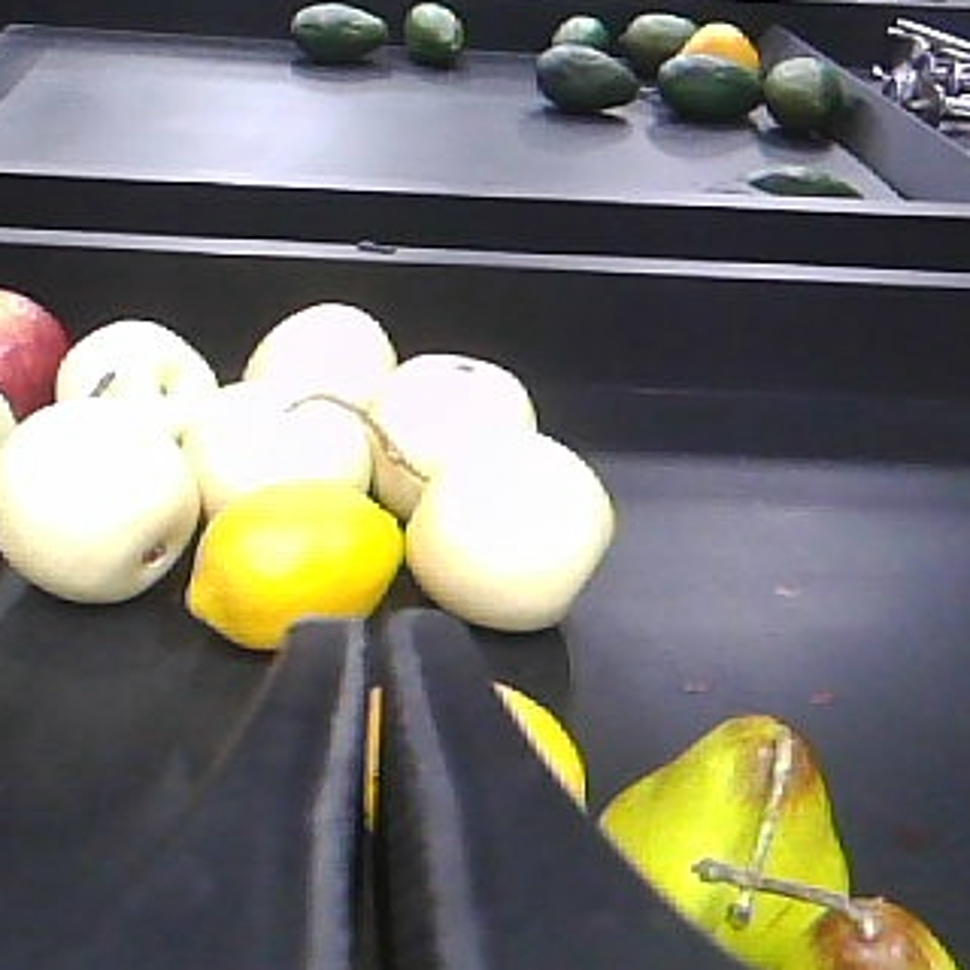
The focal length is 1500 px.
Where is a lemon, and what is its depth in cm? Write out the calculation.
Pixel: (301, 550)
Opposite edges: (186, 596), (395, 522)
Size in the image = √((395 − 186)² + (596 − 522)²) = 222 px
Actual size ≈ 8.8 cm
Distance from the camera = focal length × actual size ÷ size in the image = 1500 × 8.8 ÷ 222 = 59.5 cm
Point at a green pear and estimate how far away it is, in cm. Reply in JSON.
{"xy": [741, 801], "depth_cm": 41.7}
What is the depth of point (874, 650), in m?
0.617
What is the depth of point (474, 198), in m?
0.911
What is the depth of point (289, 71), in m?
1.452
